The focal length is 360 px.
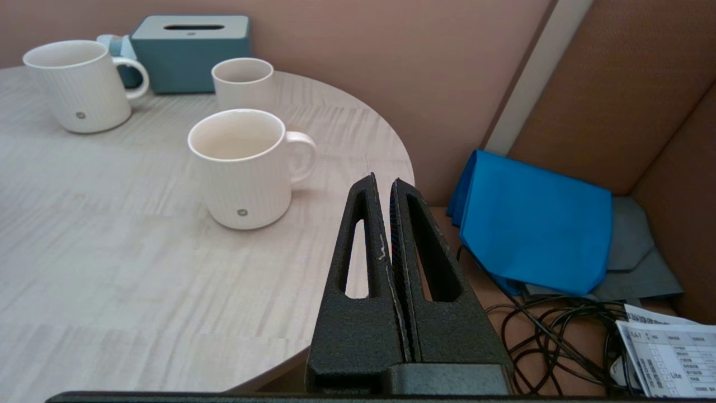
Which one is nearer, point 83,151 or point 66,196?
point 66,196

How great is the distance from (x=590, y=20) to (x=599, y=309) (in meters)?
0.514

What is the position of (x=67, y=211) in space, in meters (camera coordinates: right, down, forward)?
(-0.326, 0.010, 0.399)

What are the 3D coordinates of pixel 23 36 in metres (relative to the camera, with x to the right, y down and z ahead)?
(-0.624, -0.310, 0.667)

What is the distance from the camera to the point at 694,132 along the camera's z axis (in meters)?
0.666

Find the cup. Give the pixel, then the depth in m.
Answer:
[246,167], 0.327 m

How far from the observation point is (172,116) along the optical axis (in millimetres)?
555

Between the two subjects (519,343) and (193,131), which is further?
(519,343)

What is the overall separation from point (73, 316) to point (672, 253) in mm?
960

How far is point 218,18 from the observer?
0.621m

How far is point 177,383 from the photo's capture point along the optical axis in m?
0.270

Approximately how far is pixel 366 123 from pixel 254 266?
30.6 cm

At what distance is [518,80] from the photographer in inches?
27.69

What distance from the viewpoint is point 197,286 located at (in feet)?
1.098

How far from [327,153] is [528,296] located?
0.470 meters

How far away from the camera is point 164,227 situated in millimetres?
387

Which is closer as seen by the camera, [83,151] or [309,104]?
[83,151]

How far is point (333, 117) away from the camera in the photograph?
0.578m
